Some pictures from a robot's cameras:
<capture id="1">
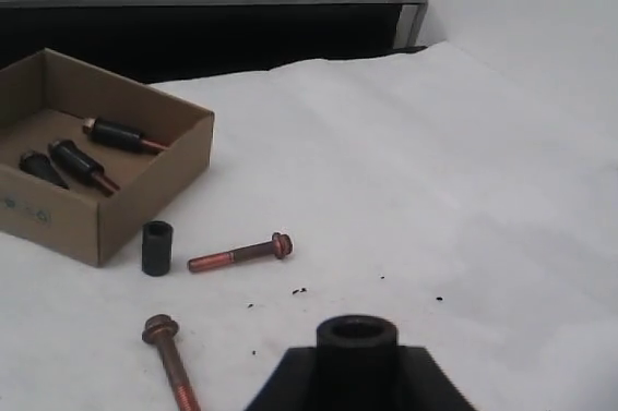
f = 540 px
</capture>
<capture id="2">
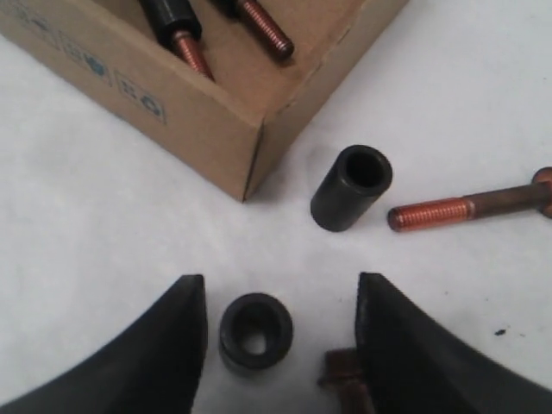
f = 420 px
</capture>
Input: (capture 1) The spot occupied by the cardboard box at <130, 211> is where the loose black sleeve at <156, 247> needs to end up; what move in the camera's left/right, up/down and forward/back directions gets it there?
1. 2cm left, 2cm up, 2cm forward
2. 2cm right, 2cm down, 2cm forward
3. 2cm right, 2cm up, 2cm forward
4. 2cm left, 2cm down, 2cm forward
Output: 1
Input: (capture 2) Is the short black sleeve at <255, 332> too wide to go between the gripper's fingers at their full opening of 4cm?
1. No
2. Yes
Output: 1
